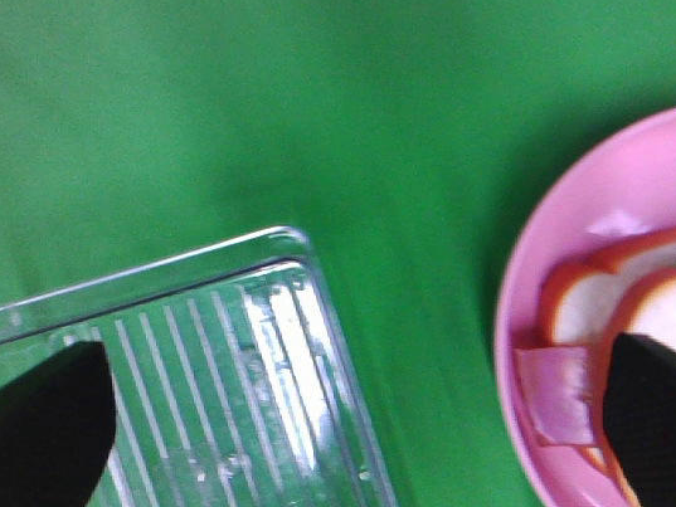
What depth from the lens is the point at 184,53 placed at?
27.1 centimetres

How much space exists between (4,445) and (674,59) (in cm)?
29.1

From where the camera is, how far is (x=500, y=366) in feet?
0.83

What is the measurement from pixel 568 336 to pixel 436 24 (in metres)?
0.15

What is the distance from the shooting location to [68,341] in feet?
0.93

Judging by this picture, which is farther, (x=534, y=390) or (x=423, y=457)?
(x=423, y=457)

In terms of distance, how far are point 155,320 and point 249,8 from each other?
5.65 inches

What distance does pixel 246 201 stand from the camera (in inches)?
10.92

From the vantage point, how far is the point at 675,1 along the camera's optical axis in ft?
0.88

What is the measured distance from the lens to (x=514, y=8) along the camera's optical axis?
0.27m

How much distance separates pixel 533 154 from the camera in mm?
276

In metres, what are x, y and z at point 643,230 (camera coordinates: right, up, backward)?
(0.134, 0.010, -0.269)

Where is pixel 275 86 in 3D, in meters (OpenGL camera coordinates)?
(-0.028, 0.074, -0.273)

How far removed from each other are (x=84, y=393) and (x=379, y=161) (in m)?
0.19

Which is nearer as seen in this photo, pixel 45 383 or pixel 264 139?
pixel 45 383

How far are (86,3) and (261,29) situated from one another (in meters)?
0.07

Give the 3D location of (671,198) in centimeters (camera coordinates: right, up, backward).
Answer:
(14.6, 2.4, -26.8)

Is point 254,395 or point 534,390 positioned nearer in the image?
point 534,390

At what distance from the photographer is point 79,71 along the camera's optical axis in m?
0.27

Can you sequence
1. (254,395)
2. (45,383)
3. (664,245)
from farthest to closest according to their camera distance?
(254,395), (664,245), (45,383)

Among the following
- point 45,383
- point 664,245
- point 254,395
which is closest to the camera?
point 45,383

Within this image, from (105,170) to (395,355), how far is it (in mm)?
153

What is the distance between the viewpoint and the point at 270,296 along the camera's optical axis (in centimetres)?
28.0
